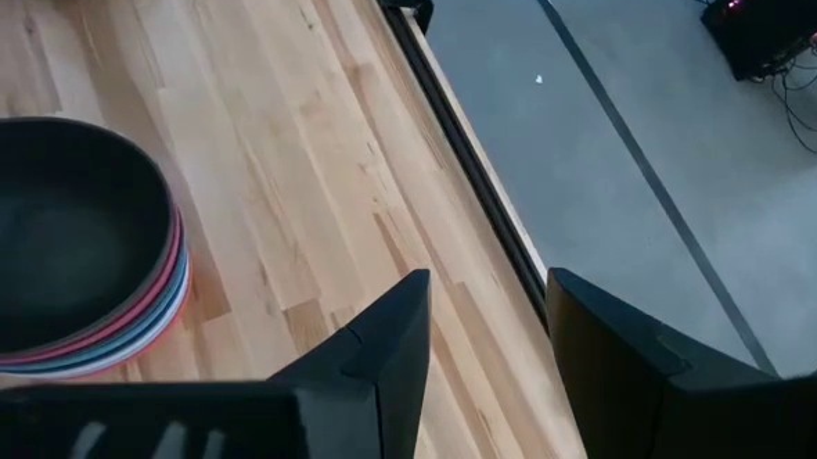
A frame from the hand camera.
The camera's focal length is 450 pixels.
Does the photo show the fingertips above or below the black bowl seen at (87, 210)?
below
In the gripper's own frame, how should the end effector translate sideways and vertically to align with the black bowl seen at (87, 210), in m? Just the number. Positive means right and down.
[-0.297, 0.067]
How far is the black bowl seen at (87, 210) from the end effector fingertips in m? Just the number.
0.383
